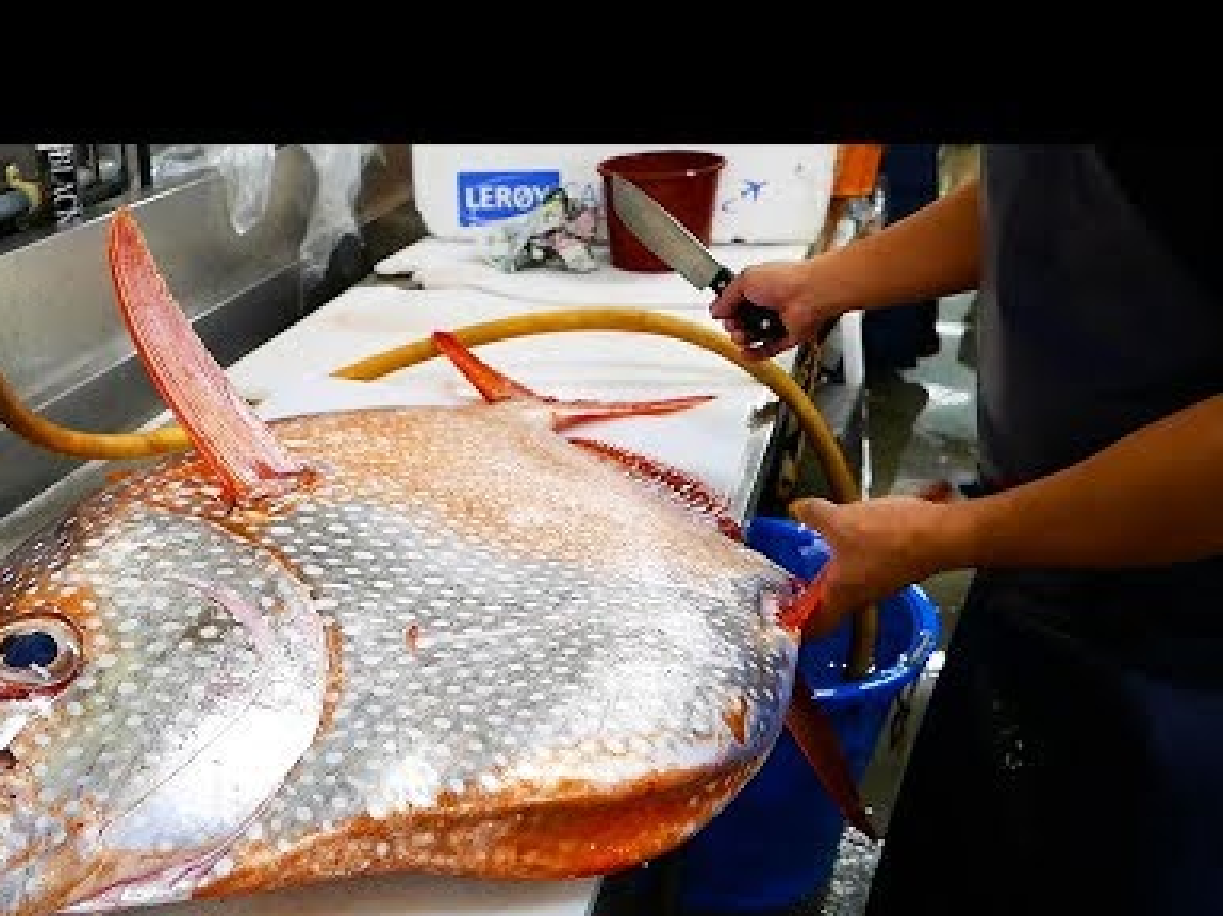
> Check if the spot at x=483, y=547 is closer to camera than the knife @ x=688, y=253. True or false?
true
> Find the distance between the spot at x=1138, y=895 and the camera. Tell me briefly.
In this image, the depth of the spot at x=1138, y=895 is roughly 211.2 centimeters.
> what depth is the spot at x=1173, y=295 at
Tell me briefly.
The camera is separated from the spot at x=1173, y=295 by 192.5 centimeters.
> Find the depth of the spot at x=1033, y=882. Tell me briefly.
Measured from the camera, the spot at x=1033, y=882 is 222.7 centimeters away.
